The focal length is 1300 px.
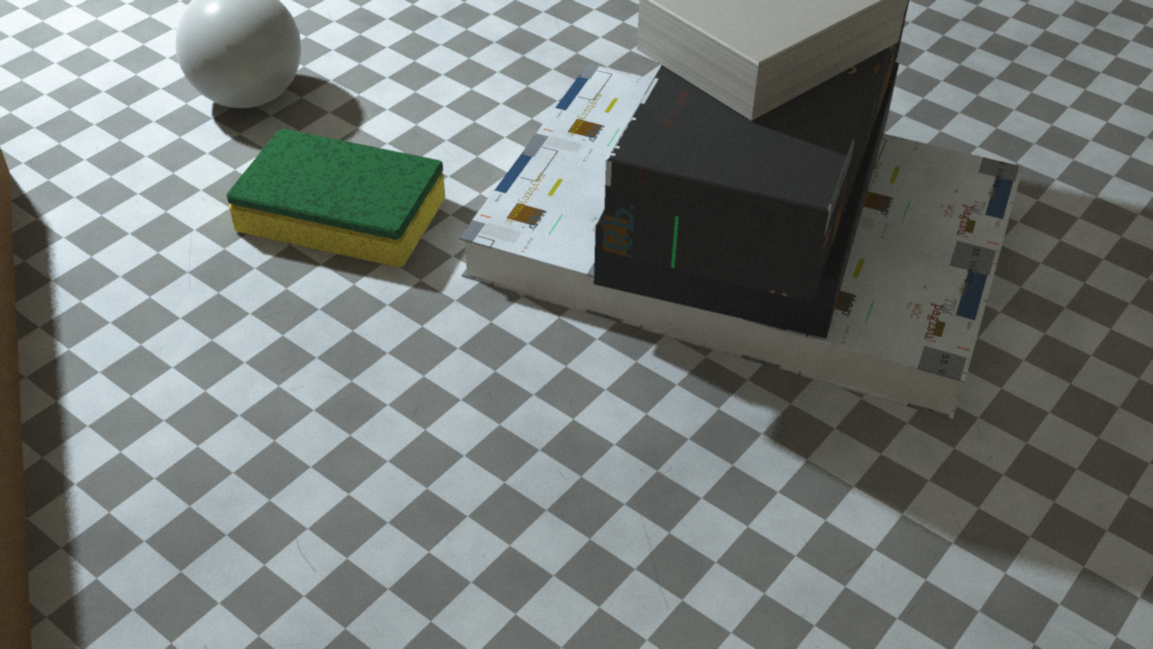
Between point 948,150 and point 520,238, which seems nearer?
point 520,238

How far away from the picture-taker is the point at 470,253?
0.616 metres

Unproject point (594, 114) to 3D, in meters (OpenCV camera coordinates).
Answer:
(0.010, -0.110, 0.682)

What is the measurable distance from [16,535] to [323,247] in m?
0.203

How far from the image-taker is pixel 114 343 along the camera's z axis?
0.592 metres

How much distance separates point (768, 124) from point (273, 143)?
26.6 cm

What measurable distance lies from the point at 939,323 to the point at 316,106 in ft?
1.189

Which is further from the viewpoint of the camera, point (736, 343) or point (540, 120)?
point (540, 120)

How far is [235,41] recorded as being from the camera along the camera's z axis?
0.677 metres

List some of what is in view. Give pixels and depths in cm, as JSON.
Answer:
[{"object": "ball", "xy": [238, 50], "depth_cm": 67.8}]

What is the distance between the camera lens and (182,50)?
68.8 cm

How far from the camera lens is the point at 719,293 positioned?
0.566m

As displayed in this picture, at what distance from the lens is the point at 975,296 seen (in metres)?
0.585

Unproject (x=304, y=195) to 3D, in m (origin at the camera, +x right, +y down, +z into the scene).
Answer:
(-0.132, -0.063, 0.632)

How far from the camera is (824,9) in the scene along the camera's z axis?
1.787ft

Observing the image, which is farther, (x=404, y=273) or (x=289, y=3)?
(x=289, y=3)

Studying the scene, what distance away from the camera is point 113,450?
1.794ft

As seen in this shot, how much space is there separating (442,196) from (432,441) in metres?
0.159
